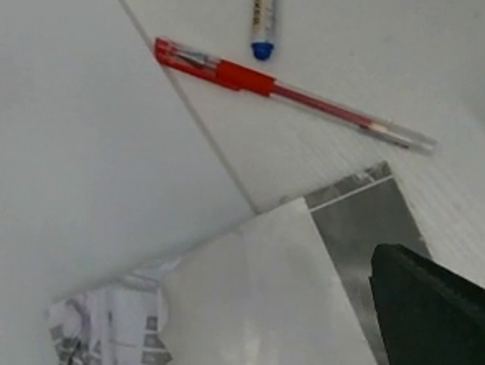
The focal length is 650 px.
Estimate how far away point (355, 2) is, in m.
0.32
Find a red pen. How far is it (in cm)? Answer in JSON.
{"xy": [233, 76], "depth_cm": 32.2}
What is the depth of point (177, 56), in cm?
33.0
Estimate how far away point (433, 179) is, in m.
0.31
